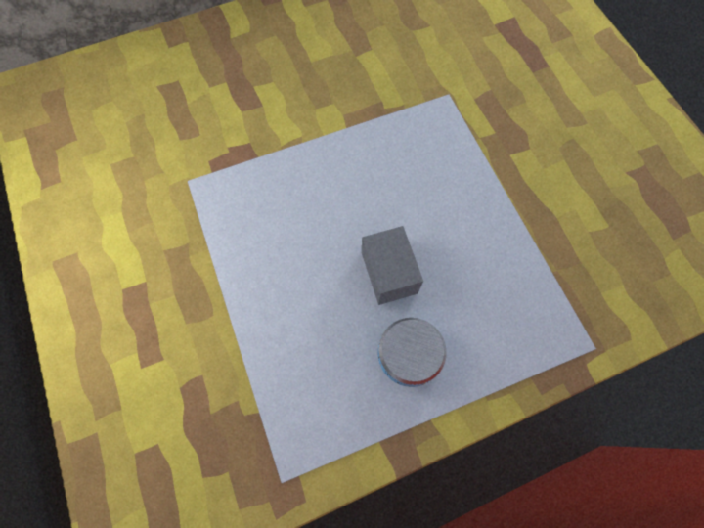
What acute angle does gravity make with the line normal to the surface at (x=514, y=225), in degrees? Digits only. 0
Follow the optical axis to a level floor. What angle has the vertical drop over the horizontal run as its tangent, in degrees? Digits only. 70
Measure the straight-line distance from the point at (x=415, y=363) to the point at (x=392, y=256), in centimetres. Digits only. 13.7
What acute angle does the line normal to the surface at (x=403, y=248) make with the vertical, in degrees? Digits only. 0
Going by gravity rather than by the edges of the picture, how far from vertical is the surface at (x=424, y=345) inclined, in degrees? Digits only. 90
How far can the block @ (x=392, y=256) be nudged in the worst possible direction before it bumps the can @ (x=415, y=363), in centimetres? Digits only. 3.3
